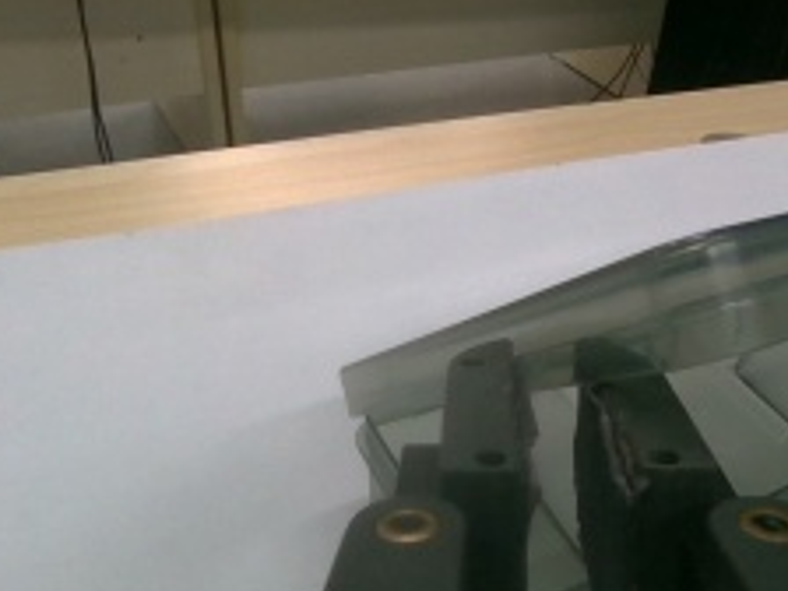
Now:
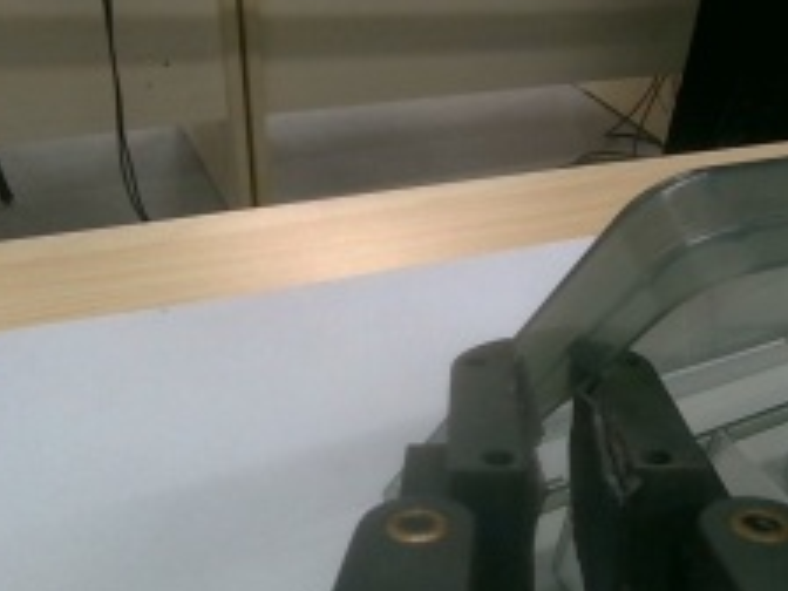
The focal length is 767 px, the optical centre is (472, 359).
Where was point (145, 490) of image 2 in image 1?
[114, 392]
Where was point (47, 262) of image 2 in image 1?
[16, 199]
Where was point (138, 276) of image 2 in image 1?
[108, 211]
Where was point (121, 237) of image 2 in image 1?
[90, 176]
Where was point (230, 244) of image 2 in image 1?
[199, 181]
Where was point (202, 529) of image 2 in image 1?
[169, 425]
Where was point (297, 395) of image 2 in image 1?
[263, 308]
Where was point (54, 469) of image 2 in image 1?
[24, 375]
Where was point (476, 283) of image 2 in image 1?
[440, 207]
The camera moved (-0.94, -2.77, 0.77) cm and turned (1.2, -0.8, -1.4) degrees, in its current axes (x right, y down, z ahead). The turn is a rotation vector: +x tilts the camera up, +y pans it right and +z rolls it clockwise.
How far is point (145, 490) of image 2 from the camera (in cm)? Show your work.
Same point in image 1: (114, 392)
Lens distortion: small
Without the rotation = (114, 392) rotated by (-1.2, 0.8, 1.4) degrees = (126, 399)
Parallax in y = 399 - 490 = -91 px
Pixels from centre = 399 - 359 = 40 px
Depth = (focal length * move down - pixels from centre * move ahead) / parallax = (767 * (-2.77) - 40 * 0.77) / (-91) = (-2124.59 - 30.8) / (-91) = -2155.39 / (-91) = 23.7 cm
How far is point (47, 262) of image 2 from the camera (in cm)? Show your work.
Same point in image 1: (16, 199)
Lens distortion: small
Without the rotation = (16, 199) rotated by (-1.2, 0.8, 1.4) degrees = (36, 206)
Parallax in y = 206 - 262 = -56 px
Pixels from centre = 206 - 359 = -153 px
Depth = (focal length * move down - pixels from centre * move ahead) / parallax = (767 * (-2.77) - (-153) * 0.77) / (-56) = (-2124.59 - (-117.81)) / (-56) = -2006.78 / (-56) = 35.8 cm
